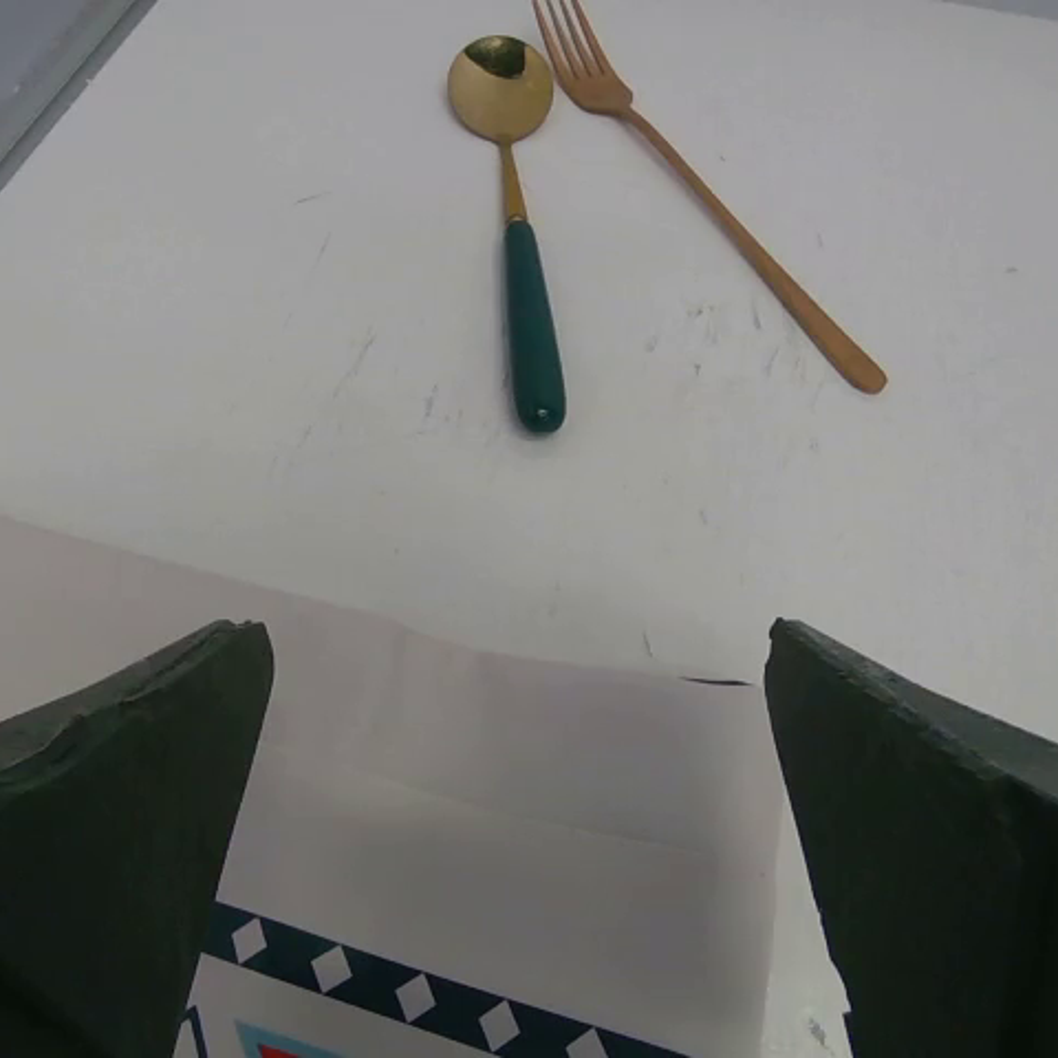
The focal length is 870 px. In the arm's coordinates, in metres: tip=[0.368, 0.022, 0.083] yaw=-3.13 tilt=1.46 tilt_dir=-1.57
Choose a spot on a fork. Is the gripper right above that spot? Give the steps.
Fork: at (585, 71)
Where the gripper would land: (493, 763)
Error right in the image ≈ 0.029 m
Error up in the image ≈ 0.278 m
Image right, in the arm's axes = (cos(yaw), sin(yaw)) = (cos(-3.13), sin(-3.13)) = (-1.000, -0.012)
Image up, in the arm's axes = (-sin(yaw), cos(yaw)) = (0.012, -1.000)
Move = error right · image right + error up · image up = 0.029 · (-1.000, -0.012) + 0.278 · (0.012, -1.000) = (-0.026, -0.278) m
Goal = tip + move = (0.368, 0.022) + (-0.026, -0.278) = (0.342, -0.256) m
Distance to move = √((-0.026)² + (-0.278)²) = 0.279 m
Lined up (within 0.02 m)? 0.279 ≥ 0.02, so no
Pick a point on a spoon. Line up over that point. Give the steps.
Spoon: at (501, 78)
Where the gripper would land: (493, 763)
Error right in the image ≈ -0.004 m
Error up in the image ≈ 0.247 m
Image right, in the arm's axes = (cos(yaw), sin(yaw)) = (cos(-3.13), sin(-3.13)) = (-1.000, -0.012)
Image up, in the arm's axes = (-sin(yaw), cos(yaw)) = (0.012, -1.000)
Move = error right · image right + error up · image up = -0.004 · (-1.000, -0.012) + 0.247 · (0.012, -1.000) = (0.007, -0.247) m
Goal = tip + move = (0.368, 0.022) + (0.007, -0.247) = (0.375, -0.225) m
Distance to move = √(0.007² + (-0.247)²) = 0.247 m
Lined up before moving (within 0.02 m)? 0.247 ≥ 0.02, so no
